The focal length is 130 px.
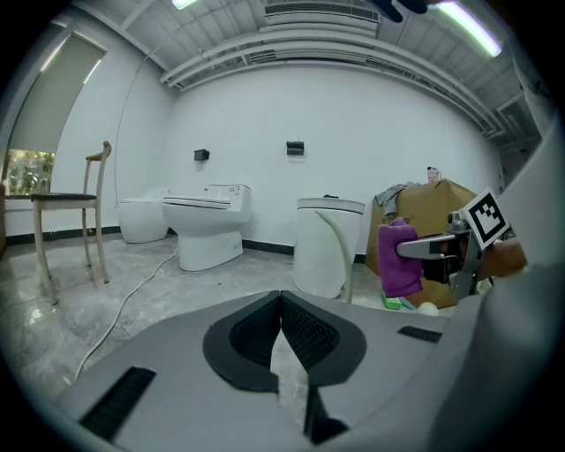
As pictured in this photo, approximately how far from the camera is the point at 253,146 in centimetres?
131.3

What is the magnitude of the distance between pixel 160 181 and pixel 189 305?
7.111 feet

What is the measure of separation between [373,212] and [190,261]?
151.5cm

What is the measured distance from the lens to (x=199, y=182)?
1473 millimetres

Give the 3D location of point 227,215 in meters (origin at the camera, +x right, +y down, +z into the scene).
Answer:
(-0.358, -0.075, 0.872)

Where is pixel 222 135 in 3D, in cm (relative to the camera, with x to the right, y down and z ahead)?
(-69.4, -111.8, 137.0)

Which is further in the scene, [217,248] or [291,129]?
[291,129]

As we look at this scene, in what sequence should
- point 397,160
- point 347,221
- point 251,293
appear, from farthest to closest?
point 397,160 > point 251,293 > point 347,221

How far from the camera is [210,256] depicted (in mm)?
825

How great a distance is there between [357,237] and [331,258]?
167 millimetres

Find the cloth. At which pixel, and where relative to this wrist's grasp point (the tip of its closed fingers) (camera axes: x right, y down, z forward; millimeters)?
(398, 258), offset (201, 2, 76)

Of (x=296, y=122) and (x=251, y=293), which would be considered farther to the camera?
(x=296, y=122)

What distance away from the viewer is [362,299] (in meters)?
0.59

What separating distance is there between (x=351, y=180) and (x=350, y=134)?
19.92 inches

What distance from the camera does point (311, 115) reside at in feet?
3.84

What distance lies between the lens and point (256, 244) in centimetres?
138.2

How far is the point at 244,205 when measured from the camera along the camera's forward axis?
1.08 m

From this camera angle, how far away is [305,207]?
0.58 m
